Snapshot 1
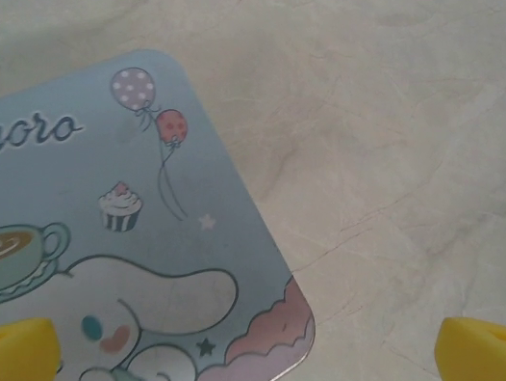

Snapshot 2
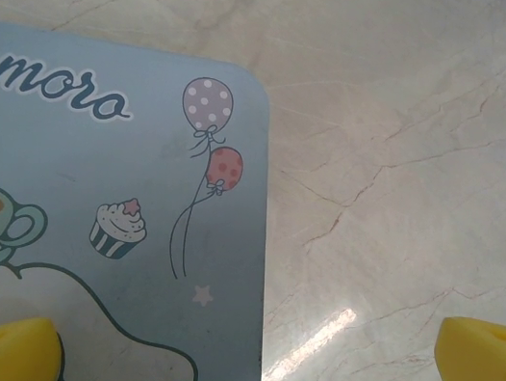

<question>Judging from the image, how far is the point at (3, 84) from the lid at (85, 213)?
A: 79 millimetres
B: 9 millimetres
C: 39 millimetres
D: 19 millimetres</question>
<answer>C</answer>
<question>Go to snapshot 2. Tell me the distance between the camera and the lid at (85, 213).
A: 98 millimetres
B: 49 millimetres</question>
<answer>A</answer>
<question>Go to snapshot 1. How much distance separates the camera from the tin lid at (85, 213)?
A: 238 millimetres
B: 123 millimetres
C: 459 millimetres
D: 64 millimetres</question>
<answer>B</answer>
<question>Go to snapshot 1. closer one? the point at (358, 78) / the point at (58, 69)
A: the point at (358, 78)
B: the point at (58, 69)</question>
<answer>B</answer>
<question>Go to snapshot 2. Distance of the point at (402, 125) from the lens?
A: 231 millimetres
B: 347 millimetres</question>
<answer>A</answer>
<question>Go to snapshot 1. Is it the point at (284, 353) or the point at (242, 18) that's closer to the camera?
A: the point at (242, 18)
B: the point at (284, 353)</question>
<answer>B</answer>
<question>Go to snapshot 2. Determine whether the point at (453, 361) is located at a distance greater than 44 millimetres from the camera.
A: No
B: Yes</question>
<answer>B</answer>
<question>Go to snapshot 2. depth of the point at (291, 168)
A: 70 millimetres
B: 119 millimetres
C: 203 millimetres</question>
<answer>C</answer>
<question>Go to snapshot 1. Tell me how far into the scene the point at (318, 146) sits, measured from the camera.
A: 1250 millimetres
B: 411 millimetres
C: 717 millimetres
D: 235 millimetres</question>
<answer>D</answer>
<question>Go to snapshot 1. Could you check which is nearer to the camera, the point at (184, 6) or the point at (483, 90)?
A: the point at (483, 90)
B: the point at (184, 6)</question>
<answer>B</answer>
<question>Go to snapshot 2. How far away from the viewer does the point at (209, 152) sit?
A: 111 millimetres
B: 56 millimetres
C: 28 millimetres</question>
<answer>A</answer>
